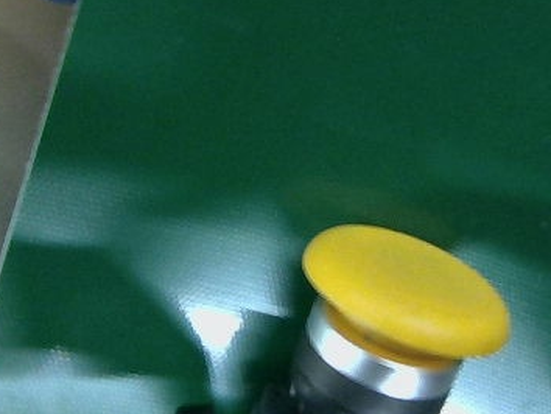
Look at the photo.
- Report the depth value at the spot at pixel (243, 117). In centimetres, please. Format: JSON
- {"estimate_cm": 13.5}
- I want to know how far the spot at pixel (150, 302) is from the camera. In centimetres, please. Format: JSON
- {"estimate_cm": 14.5}
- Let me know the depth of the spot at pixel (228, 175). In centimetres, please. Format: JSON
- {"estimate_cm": 13.8}
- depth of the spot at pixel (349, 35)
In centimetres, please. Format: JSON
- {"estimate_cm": 13.2}
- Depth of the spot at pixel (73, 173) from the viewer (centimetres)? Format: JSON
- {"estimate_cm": 13.7}
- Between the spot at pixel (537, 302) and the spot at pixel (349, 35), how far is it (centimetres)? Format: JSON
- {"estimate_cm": 6.8}
